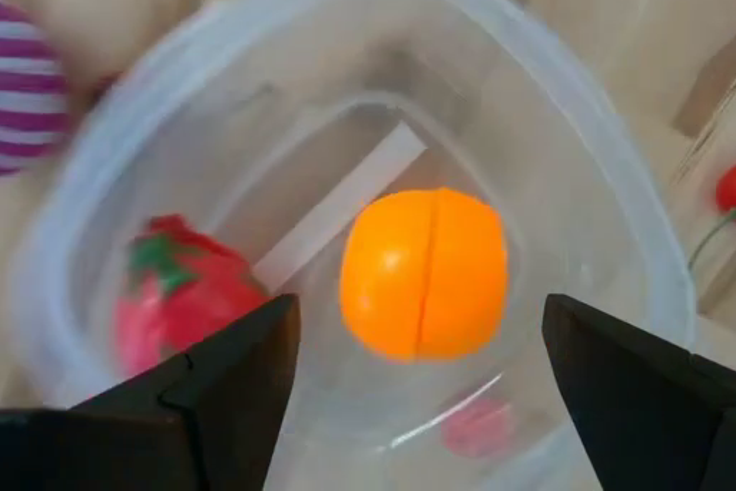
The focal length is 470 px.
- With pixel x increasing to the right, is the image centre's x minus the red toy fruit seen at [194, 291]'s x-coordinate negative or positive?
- positive
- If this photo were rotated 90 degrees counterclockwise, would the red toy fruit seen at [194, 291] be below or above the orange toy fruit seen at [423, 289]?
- below
